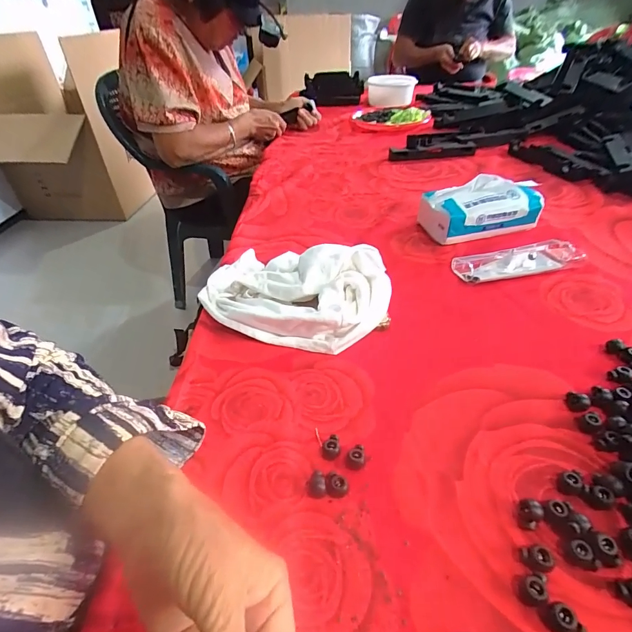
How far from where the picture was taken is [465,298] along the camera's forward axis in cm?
45.3

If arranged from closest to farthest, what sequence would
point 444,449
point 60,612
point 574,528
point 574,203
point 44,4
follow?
point 60,612
point 574,528
point 444,449
point 574,203
point 44,4

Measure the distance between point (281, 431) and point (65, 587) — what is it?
0.559 feet

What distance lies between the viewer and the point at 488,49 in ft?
4.68

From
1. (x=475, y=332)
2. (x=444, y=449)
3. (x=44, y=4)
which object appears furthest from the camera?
(x=44, y=4)

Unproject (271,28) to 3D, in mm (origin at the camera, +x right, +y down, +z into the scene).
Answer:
(-102, -656, 847)

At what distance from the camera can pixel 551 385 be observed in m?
0.35

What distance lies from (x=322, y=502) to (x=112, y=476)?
14.7 cm

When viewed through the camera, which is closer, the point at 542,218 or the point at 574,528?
the point at 574,528

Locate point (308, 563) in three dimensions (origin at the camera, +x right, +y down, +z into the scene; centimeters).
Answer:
(-0.5, 16.9, 25.3)

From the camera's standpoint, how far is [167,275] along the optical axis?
5.620 ft

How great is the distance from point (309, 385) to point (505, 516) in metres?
0.19

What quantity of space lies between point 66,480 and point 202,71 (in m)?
0.90

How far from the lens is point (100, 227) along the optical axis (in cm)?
176.4

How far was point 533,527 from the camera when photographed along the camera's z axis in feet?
0.83

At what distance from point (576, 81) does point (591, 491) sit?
3.276 feet

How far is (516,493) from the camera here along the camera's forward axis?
0.28 metres

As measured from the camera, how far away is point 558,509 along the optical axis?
0.26 metres

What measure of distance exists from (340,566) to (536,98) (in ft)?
3.53

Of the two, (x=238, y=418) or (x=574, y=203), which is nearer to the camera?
(x=238, y=418)

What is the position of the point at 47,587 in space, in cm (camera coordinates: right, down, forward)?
(-14.2, 14.3, 19.6)

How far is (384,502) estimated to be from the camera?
0.28 meters

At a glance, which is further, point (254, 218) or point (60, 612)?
point (254, 218)
